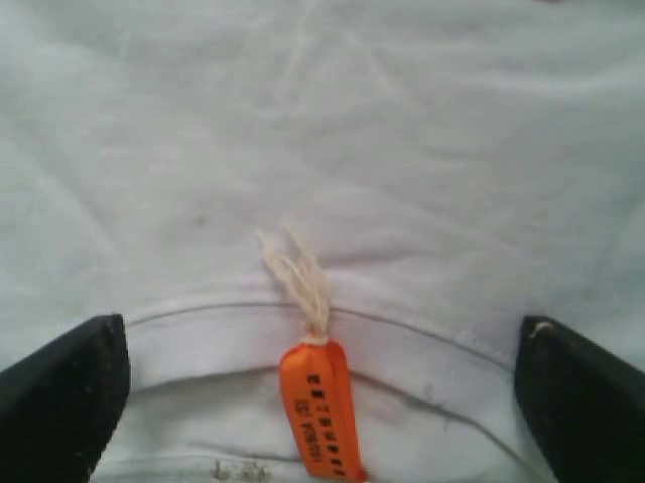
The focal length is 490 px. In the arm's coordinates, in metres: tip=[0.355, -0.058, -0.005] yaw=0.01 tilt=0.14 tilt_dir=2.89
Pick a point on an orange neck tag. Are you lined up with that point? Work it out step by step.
Orange neck tag: at (320, 411)
Going straight down, the gripper lands at: (327, 351)
Error right in the picture ≈ -0.001 m
Error up in the picture ≈ -0.015 m
Picture right, in the arm's axes = (cos(yaw), sin(yaw)) = (cos(0.01), sin(0.01)) = (1.000, 0.010)
Picture up, in the arm's axes = (-sin(yaw), cos(yaw)) = (-0.010, 1.000)
Move = error right · picture right + error up · picture up = -0.001 · (1.000, 0.010) + (-0.015) · (-0.010, 1.000) = (-0.001, -0.015) m
Goal = tip + move = (0.355, -0.058) + (-0.001, -0.015) = (0.354, -0.073) m
Distance to move = √((-0.001)² + (-0.015)²) = 0.015 m
Lined up (within 0.02 m)? 0.015 < 0.02, so yes
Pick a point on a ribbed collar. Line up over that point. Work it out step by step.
Ribbed collar: at (203, 337)
Going straight down, the gripper lands at: (327, 351)
Error right in the picture ≈ -0.036 m
Error up in the picture ≈ -0.008 m, after correcting for the viewing angle (in raw pixels, the point is above the landing spot)
Picture right, in the arm's axes = (cos(yaw), sin(yaw)) = (cos(0.01), sin(0.01)) = (1.000, 0.010)
Picture up, in the arm's axes = (-sin(yaw), cos(yaw)) = (-0.010, 1.000)
Move = error right · picture right + error up · picture up = -0.036 · (1.000, 0.010) + (-0.008) · (-0.010, 1.000) = (-0.036, -0.008) m
Goal = tip + move = (0.355, -0.058) + (-0.036, -0.008) = (0.319, -0.066) m
Distance to move = √((-0.036)² + (-0.008)²) = 0.037 m
Lined up before the move (within 0.02 m)? 0.037 ≥ 0.02, so no
